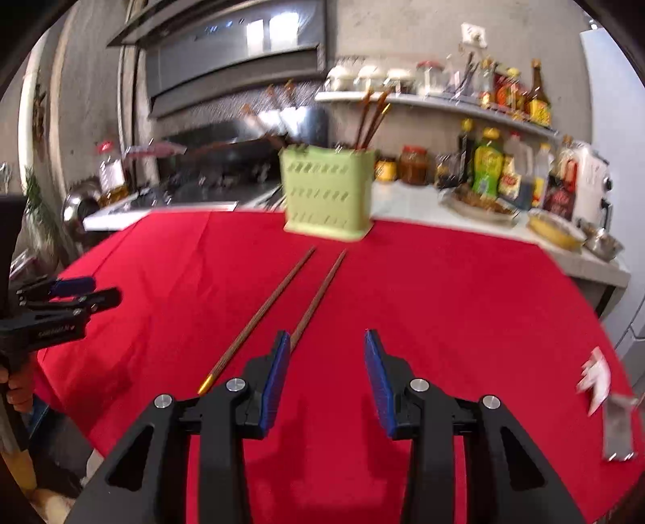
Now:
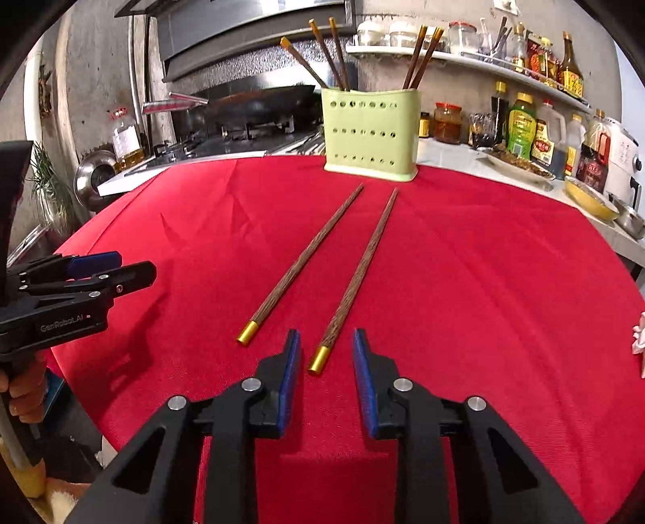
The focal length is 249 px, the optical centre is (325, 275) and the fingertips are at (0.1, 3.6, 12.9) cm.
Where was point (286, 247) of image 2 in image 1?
[242, 309]
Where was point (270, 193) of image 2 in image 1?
[235, 252]
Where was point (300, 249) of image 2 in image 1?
[251, 312]
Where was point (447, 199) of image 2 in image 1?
[395, 254]
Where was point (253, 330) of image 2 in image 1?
[212, 381]
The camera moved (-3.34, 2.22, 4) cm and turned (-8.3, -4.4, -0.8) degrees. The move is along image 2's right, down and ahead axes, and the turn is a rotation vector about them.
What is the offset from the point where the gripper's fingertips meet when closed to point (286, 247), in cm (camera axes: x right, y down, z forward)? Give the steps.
Same point in image 1: (242, 309)
Lens distortion: too large to triangulate
Estimated depth ≈ 20.8 cm
Right of the camera = (x - centre x) × depth / focal length = (286 - 325) × 20.8 / 249 = -3.3 cm
Down from the camera = (y - centre y) × depth / focal length = (247 - 275) × 20.8 / 249 = -2.3 cm
From the fingertips = (right, down, depth) - fingertips = (-3.3, -2.3, 20.8) - (0.1, 3.6, 12.9) = (-3.4, -5.9, 7.9) cm
Is that point where the fingertips would close? no
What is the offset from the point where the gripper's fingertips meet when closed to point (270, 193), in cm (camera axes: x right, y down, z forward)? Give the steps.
Same point in image 1: (235, 252)
Lens distortion: too large to triangulate
Estimated depth ≈ 30.4 cm
Right of the camera ≈ -7.1 cm
Down from the camera ≈ -10.6 cm
From the fingertips = (right, down, depth) - fingertips = (-7.1, -10.6, 30.4) - (0.1, 3.6, 12.9) = (-7.2, -14.2, 17.5) cm
Is that point where the fingertips would close? no
